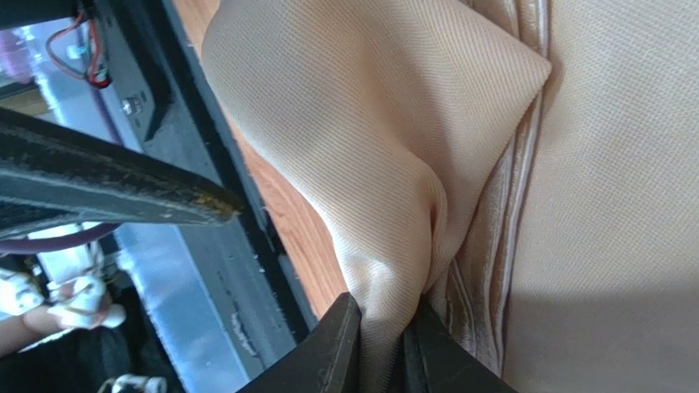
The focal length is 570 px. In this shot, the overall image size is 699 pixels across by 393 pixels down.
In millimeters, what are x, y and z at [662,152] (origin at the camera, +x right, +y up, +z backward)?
(46, 6, -81)

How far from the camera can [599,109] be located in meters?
0.088

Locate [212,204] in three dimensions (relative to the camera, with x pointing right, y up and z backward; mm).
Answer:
(-21, -1, -90)

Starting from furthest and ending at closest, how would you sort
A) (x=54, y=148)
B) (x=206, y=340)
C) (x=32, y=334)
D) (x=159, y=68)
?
1. (x=32, y=334)
2. (x=206, y=340)
3. (x=159, y=68)
4. (x=54, y=148)

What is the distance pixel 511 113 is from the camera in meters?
0.093

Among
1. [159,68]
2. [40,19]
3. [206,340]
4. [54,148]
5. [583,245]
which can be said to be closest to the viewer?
[54,148]

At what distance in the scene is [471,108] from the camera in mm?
96

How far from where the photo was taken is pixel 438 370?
8.7 cm

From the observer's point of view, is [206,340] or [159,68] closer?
[159,68]

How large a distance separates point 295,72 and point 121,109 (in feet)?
1.045

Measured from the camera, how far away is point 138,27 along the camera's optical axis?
28.2 centimetres

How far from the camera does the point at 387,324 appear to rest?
11.4cm

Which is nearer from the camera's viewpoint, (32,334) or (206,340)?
(206,340)

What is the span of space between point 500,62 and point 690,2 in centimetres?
2.7

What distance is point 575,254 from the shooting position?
10.2cm

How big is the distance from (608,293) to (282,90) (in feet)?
0.222

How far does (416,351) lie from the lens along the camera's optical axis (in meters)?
0.098

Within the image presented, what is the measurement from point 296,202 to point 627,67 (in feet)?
0.463

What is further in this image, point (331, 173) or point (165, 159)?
point (165, 159)

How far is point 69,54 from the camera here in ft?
1.299

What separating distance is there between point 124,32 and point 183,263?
182 millimetres

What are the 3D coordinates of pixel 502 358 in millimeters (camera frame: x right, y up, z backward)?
(36, -38, -130)

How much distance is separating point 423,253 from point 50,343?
1.105m
